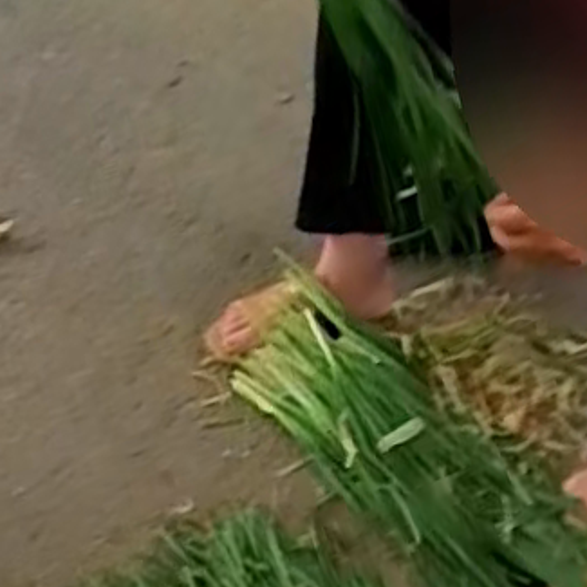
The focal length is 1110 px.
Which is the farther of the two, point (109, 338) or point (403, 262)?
point (403, 262)

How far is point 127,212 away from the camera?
1.466m

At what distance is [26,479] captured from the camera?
107.5cm

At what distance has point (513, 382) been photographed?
128.2 cm

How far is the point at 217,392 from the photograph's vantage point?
3.949ft

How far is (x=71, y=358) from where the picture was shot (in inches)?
48.47

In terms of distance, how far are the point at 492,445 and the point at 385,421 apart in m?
0.111

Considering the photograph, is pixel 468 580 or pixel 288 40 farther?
pixel 288 40

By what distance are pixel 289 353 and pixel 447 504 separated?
0.809 feet

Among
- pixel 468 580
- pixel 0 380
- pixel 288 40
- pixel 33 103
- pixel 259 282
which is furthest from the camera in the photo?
pixel 288 40

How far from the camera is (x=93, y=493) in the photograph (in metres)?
1.074

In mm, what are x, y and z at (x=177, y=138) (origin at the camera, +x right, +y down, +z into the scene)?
(-169, -224, 1636)

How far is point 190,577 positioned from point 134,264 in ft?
1.607

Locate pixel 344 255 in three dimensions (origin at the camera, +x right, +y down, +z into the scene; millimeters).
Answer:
(56, -42, 1296)

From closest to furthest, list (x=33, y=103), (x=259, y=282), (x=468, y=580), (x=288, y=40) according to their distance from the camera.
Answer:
(x=468, y=580)
(x=259, y=282)
(x=33, y=103)
(x=288, y=40)

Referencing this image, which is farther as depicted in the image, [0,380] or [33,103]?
[33,103]

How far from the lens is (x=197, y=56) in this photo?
1854 mm

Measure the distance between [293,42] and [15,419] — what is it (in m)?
0.934

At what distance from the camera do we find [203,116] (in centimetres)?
168.1

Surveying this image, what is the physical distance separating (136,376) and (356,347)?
0.245 meters

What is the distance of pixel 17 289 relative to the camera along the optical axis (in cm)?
130.8

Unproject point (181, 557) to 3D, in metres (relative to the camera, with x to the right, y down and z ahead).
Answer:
(-0.104, 0.247, 1.020)

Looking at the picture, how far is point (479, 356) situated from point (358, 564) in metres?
0.348
